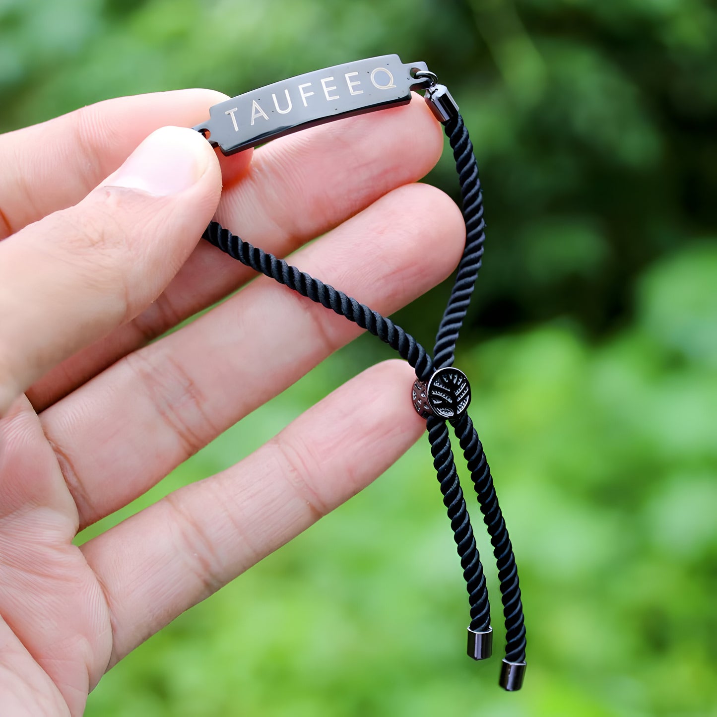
What would you say the width of the black metal name plate is?
~0.009 m.
The bracelet located at (x=430, y=373) or the black metal name plate: which one's larger?
The bracelet.
Estimate how far the bracelet located at (x=430, y=373) lies from the adjustable slider bead located at (x=448, y=393) in the physical scene.
~0.005 m.
how far away is the bracelet located at (x=430, y=373) from the camera in this shot
~0.202 m.
